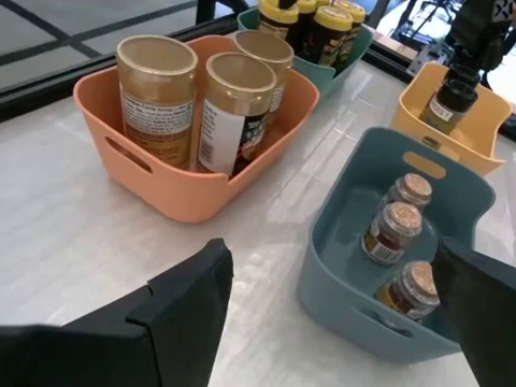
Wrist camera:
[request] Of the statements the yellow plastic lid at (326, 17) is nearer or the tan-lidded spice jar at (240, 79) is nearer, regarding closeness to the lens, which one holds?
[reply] the tan-lidded spice jar is nearer
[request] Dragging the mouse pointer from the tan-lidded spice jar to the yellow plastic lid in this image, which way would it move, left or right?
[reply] right
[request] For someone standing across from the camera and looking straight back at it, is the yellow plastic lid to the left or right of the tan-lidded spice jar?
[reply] left
